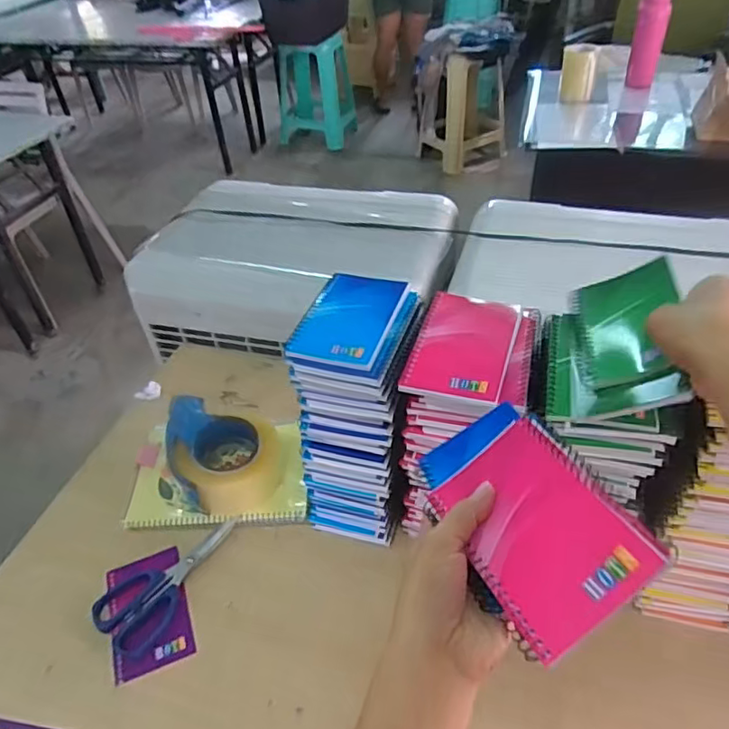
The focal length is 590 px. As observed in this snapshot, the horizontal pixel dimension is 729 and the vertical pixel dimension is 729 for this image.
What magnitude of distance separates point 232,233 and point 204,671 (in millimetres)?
673

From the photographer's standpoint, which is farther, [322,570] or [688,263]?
[688,263]

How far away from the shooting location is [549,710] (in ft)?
1.740

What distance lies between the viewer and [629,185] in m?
2.134

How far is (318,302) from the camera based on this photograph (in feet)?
1.904

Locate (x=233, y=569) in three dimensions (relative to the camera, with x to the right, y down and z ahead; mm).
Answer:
(-148, 232, 666)

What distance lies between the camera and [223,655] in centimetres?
60.3

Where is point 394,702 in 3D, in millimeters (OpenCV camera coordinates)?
(15, 172, 299)

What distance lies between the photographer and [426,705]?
29.8 centimetres

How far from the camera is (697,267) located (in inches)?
32.15

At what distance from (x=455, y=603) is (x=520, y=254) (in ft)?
2.112

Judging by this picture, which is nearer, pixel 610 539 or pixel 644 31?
pixel 610 539

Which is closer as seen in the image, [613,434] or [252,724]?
[613,434]

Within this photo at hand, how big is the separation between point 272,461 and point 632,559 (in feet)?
1.668

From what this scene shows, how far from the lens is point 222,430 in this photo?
2.465 ft

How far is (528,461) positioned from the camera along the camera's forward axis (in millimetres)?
373

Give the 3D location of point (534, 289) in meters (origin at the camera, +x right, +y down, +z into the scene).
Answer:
(0.235, -0.104, 0.816)

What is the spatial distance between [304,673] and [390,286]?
396 mm

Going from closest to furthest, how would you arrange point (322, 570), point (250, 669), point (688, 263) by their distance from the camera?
1. point (250, 669)
2. point (322, 570)
3. point (688, 263)

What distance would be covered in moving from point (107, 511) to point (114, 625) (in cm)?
14.4

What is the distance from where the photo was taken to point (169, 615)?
626 mm

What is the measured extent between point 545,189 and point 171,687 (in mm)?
2007

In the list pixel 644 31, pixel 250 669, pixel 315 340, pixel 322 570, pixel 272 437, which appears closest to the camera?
pixel 315 340
